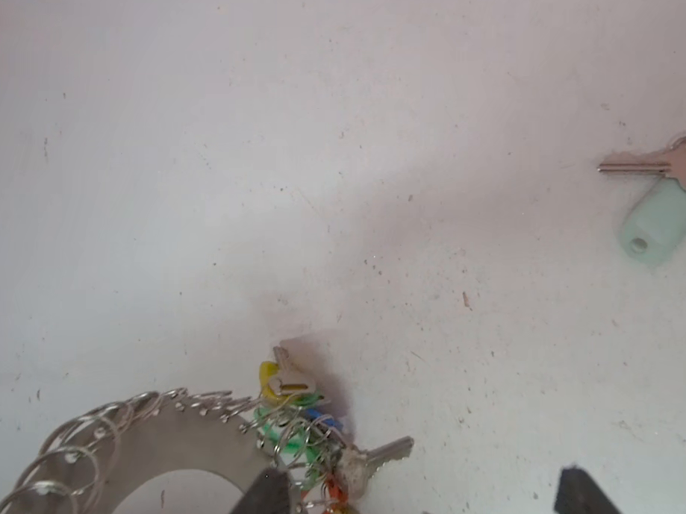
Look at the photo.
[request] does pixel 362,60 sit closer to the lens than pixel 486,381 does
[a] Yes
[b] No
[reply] [b] No
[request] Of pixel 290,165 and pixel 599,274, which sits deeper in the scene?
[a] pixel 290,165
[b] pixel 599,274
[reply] [a] pixel 290,165
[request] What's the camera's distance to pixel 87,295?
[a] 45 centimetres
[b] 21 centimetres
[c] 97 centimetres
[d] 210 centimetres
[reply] [a] 45 centimetres
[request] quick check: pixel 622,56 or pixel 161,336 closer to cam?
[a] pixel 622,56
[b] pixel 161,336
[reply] [a] pixel 622,56
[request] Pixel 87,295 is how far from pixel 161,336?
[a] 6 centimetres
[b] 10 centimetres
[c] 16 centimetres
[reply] [b] 10 centimetres
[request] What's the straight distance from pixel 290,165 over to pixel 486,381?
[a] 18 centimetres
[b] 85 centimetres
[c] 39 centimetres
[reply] [a] 18 centimetres
